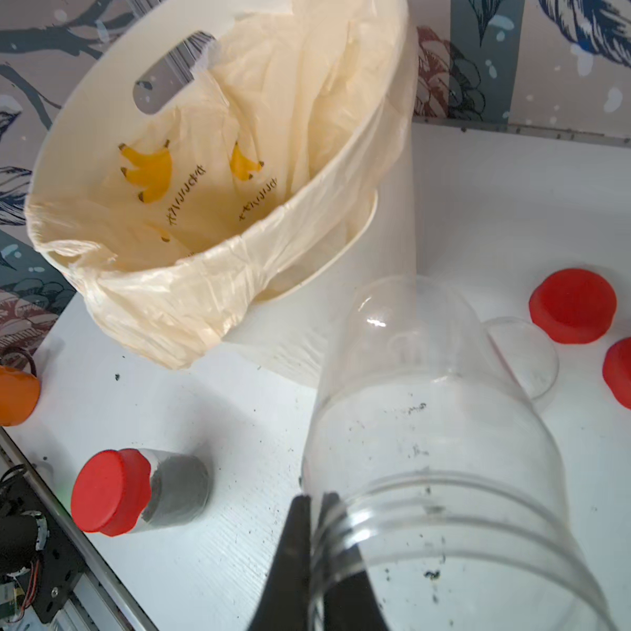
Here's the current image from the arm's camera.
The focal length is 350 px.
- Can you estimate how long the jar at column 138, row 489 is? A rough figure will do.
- Best guess, 14 centimetres.
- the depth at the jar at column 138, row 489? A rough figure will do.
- 33 centimetres from the camera.
